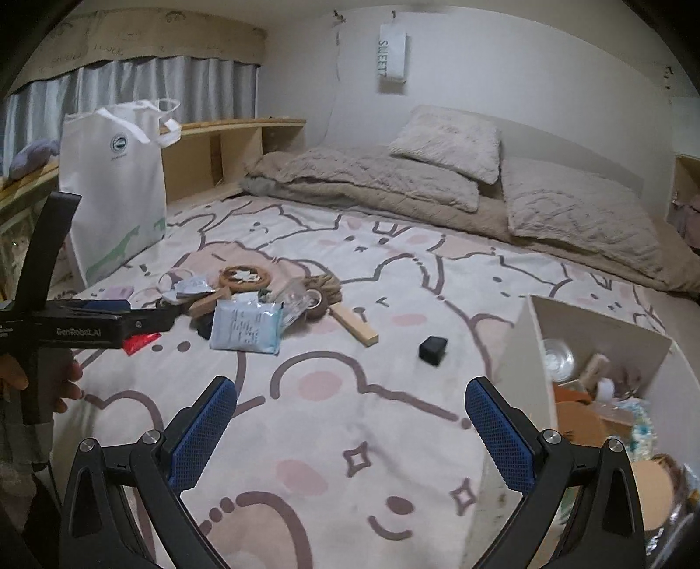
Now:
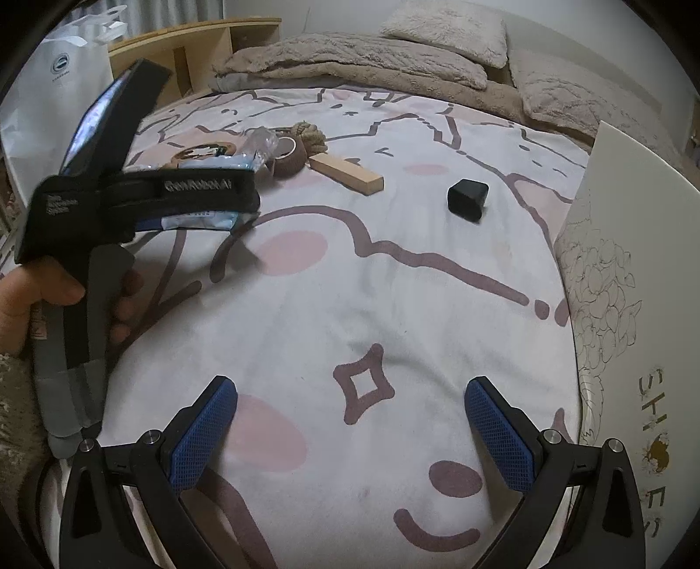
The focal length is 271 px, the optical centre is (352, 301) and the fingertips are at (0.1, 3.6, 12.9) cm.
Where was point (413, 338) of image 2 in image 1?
[383, 438]
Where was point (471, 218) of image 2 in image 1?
[432, 364]
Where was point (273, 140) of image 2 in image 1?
[306, 297]
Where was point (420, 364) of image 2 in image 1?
[385, 452]
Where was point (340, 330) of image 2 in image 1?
[347, 433]
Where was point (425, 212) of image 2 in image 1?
[402, 361]
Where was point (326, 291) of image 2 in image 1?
[340, 412]
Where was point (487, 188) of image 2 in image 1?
[447, 341]
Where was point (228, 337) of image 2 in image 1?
[283, 431]
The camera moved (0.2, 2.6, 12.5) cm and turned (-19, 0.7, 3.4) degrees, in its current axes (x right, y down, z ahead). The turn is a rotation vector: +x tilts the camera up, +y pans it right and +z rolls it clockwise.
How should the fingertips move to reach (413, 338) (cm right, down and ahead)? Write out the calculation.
Same point in image 1: (383, 438)
Lens distortion: too large to triangulate
Depth by eye ≈ 12.0 cm
Right of the camera = (x - centre x) * depth / focal length = (413 - 352) * 12.0 / 271 = 2.7 cm
Down from the camera = (y - centre y) * depth / focal length = (338 - 301) * 12.0 / 271 = 1.6 cm
Offset = (right, down, depth) - fingertips = (2.7, 1.6, 12.0) - (0.1, 3.6, 12.9) = (2.6, -2.0, -0.9) cm
If I closed now, would that point be between the fingertips? no
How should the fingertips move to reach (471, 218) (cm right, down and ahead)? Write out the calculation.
Same point in image 1: (432, 364)
Lens distortion: too large to triangulate
Depth by eye ≈ 18.0 cm
Right of the camera ≈ 8.8 cm
Down from the camera ≈ -6.1 cm
Offset = (right, down, depth) - fingertips = (8.8, -6.1, 18.0) - (0.1, 3.6, 12.9) = (8.7, -9.7, 5.1) cm
If I closed now, would that point be between the fingertips? no
